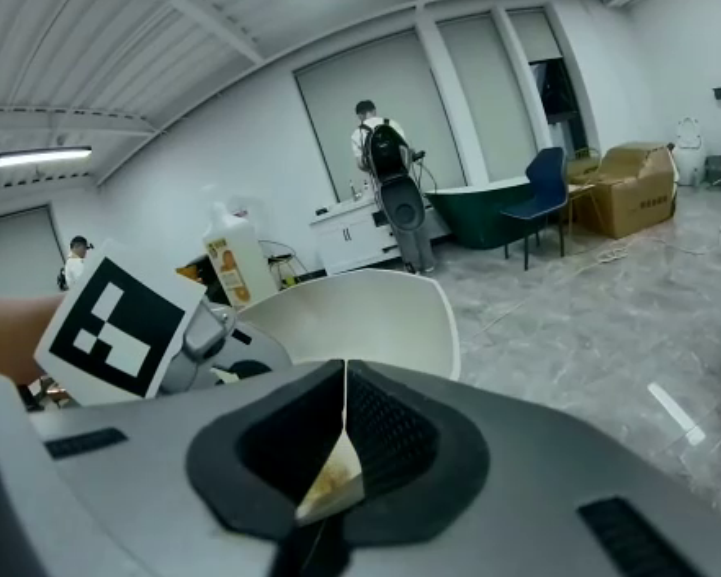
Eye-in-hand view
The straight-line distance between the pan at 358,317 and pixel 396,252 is 220 cm.
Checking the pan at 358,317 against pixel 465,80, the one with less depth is the pan at 358,317.
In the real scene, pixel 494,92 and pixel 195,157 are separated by 396 cm, point to point.
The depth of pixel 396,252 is 247 cm.
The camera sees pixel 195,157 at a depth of 266 cm.
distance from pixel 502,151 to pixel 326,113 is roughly 216 cm
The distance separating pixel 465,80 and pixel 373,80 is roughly 108 cm.
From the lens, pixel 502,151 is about 240 cm away.
